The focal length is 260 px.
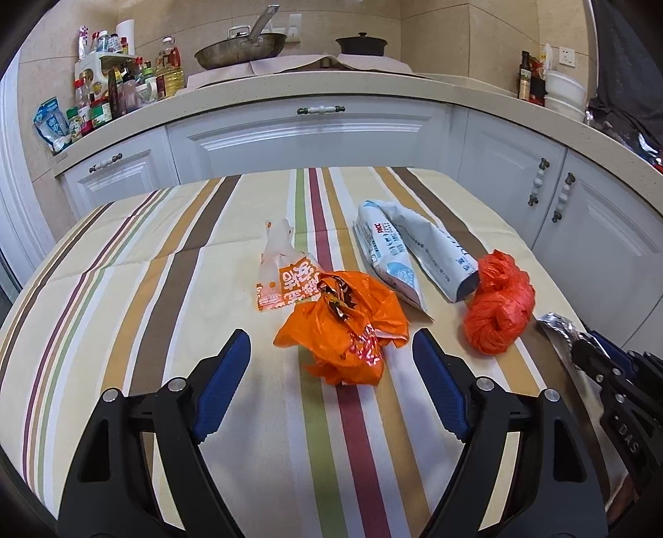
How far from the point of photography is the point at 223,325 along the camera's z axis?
165 mm

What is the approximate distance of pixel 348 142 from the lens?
0.61m

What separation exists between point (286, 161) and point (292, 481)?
63.8 centimetres

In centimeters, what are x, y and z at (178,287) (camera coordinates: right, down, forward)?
(-13.4, 1.7, 19.4)

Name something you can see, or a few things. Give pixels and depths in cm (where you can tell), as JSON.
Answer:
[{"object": "white-and-orange snack bag", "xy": [281, 265], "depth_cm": 18.2}, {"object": "wrapper", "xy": [555, 328]}, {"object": "striped tablecloth", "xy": [145, 331], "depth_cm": 15.6}, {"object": "crumpled orange plastic bag", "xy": [352, 326], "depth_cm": 11.6}, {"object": "knotted red plastic bag", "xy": [497, 314], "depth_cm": 12.2}]

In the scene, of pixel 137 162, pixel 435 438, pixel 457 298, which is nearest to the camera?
pixel 435 438

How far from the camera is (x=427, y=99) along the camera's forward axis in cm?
56.5

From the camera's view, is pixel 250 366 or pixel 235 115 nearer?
pixel 250 366

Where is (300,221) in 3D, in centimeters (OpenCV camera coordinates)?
(-3.4, -4.9, 26.7)

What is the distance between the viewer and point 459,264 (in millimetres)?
167

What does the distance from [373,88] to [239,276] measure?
1.878 ft

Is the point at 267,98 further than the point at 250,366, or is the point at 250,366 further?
the point at 267,98

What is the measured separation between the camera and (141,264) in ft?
0.71

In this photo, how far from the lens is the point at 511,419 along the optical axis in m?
0.06

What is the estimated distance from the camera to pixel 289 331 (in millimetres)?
104

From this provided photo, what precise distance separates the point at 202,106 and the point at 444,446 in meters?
0.67

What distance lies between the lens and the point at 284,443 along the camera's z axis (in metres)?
0.11

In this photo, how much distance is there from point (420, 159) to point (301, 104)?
391 mm
